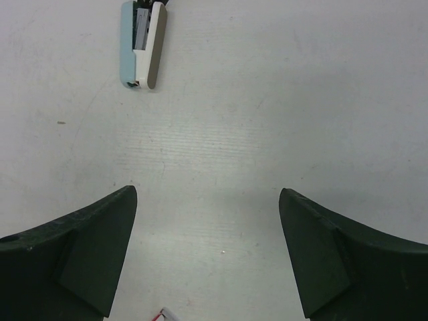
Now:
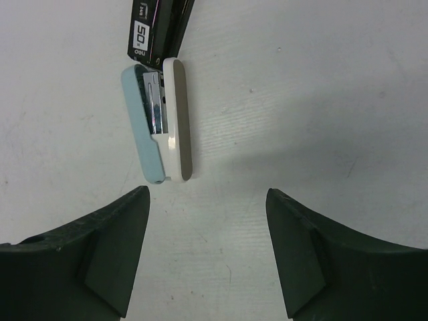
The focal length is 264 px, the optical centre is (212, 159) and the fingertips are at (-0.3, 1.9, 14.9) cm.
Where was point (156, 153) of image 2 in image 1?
[132, 62]
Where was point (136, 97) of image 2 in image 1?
[129, 21]
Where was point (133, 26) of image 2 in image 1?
out of view
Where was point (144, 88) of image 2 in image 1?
[136, 18]
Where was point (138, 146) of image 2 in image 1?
[120, 55]
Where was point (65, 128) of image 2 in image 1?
[64, 39]
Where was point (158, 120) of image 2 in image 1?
[140, 41]
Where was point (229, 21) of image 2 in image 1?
out of view
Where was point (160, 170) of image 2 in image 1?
[132, 75]
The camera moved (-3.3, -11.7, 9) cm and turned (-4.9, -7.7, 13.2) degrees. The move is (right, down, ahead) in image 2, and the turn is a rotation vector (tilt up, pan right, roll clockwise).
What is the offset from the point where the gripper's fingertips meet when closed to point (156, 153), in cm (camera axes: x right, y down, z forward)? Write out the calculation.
Same point in image 1: (132, 62)
Lens distortion: small
Corrected for the turn = (132, 62) rotated by (4.9, 7.7, -13.2) degrees = (145, 57)
Shift in y = 57 - 153 = -96 px
Pixels from centre = 57 - 159 = -102 px
Depth = (focal length · move down - pixels from centre · move ahead) / shift = (264 · (-11.7) - (-102) · 9) / (-96) = (-3088.8 - (-918)) / (-96) = -2170.8 / (-96) = 22.6 cm
Right of the camera = (x - centre x) · depth / focal length = (156 - 212) · 22.6 / 264 = -4.8 cm
Down from the camera = (y - centre y) · depth / focal length = (153 - 159) · 22.6 / 264 = -0.5 cm
From the fingertips = (right, down, depth) - fingertips = (-4.8, -0.5, 22.6) - (-0.3, 1.9, 14.9) = (-4.5, -2.4, 7.7) cm
Between the fingers? no
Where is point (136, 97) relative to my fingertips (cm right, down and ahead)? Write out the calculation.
Same point in image 1: (129, 21)
Lens distortion: small
Corrected for the turn = (129, 21) rotated by (4.9, 7.7, -13.2) degrees = (132, 17)
Shift in y = 17 - 97 = -80 px
Pixels from centre = 17 - 159 = -142 px
Depth = (focal length · move down - pixels from centre · move ahead) / shift = (264 · (-11.7) - (-142) · 9) / (-80) = (-3088.8 - (-1278)) / (-80) = -1810.8 / (-80) = 22.6 cm
Right of the camera = (x - centre x) · depth / focal length = (136 - 212) · 22.6 / 264 = -6.5 cm
Down from the camera = (y - centre y) · depth / focal length = (97 - 159) · 22.6 / 264 = -5.3 cm
From the fingertips = (right, down, depth) - fingertips = (-6.5, -5.3, 22.6) - (-0.3, 1.9, 14.9) = (-6.2, -7.2, 7.7) cm
Between the fingers? no
